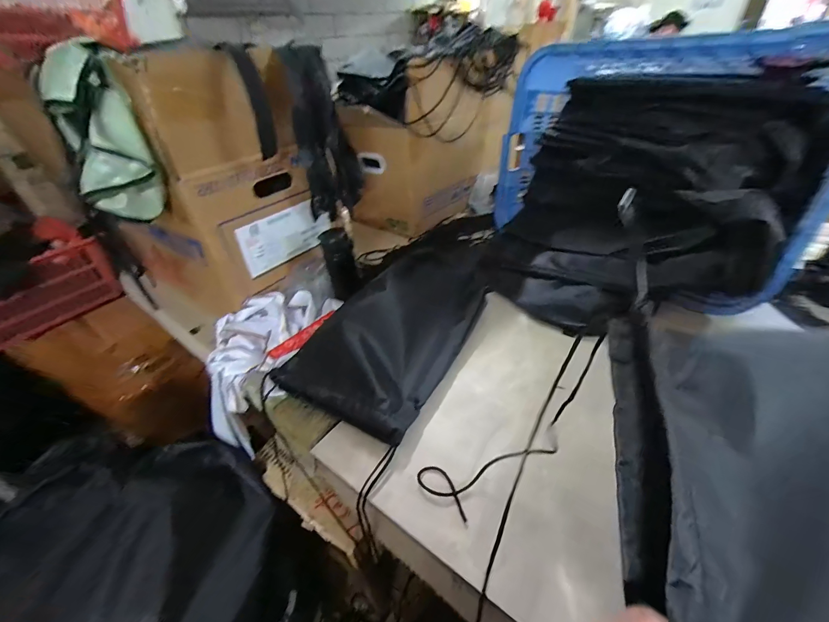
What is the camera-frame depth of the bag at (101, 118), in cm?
49.2
